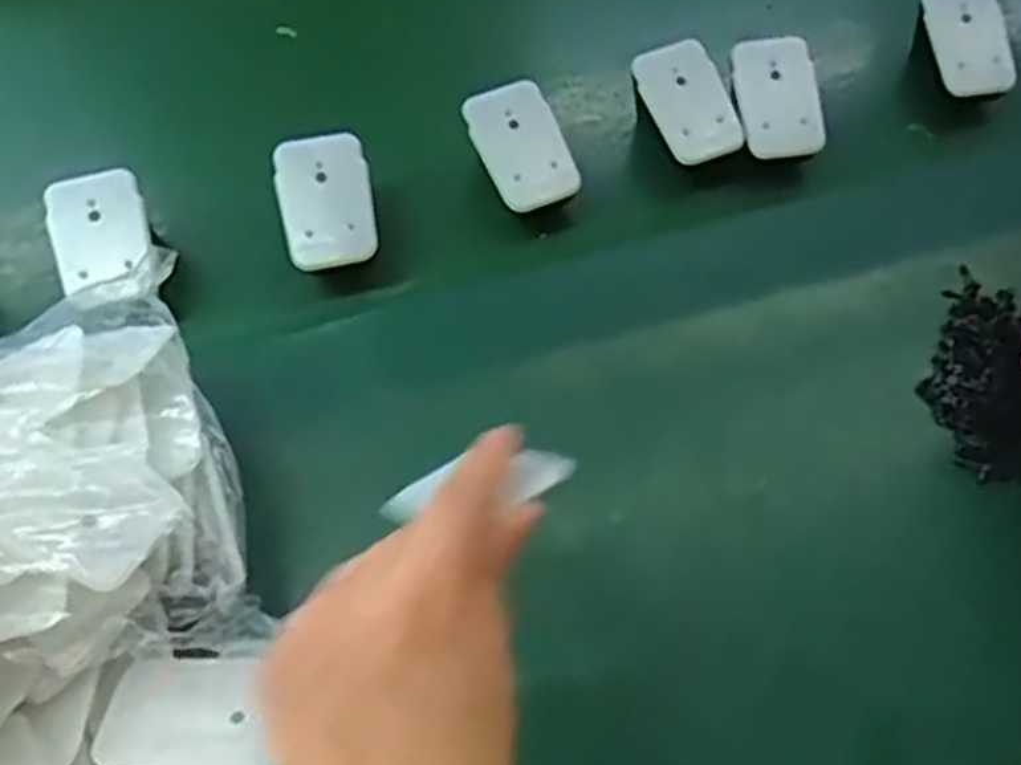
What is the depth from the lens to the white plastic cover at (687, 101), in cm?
50.7
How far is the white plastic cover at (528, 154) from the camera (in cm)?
48.6
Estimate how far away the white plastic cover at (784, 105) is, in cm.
51.4
